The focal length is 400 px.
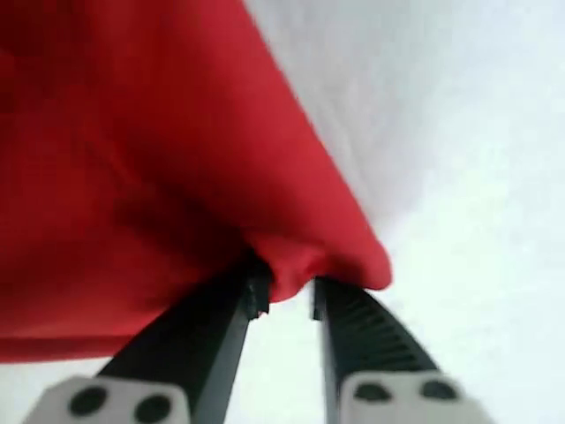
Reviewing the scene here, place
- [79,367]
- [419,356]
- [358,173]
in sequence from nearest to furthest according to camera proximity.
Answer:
1. [419,356]
2. [358,173]
3. [79,367]

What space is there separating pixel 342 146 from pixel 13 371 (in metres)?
0.136

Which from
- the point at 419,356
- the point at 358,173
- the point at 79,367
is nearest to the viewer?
the point at 419,356

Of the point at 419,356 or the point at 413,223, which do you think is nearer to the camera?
the point at 419,356

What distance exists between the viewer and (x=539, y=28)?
0.093 m

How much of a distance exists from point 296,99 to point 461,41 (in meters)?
0.041

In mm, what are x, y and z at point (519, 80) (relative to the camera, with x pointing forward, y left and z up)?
(97, -56, 32)

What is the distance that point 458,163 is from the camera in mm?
107

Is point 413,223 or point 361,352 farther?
point 413,223

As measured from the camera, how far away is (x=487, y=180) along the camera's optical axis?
0.356ft

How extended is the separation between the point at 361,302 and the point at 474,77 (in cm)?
6.3

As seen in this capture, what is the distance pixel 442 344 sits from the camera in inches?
5.25

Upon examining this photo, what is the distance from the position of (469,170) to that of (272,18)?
0.064 metres

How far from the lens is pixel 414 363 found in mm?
84

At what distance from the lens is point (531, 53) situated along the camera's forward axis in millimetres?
95

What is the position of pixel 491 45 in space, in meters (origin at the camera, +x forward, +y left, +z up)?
(0.094, -0.047, 0.039)

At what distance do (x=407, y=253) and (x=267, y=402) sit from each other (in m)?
0.076

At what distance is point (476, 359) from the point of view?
0.447ft

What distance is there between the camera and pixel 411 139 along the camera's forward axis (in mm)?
104

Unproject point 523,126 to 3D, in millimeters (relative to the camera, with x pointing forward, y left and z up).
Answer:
(102, -60, 22)

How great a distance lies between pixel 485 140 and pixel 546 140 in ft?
0.053

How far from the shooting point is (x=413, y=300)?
0.126 meters
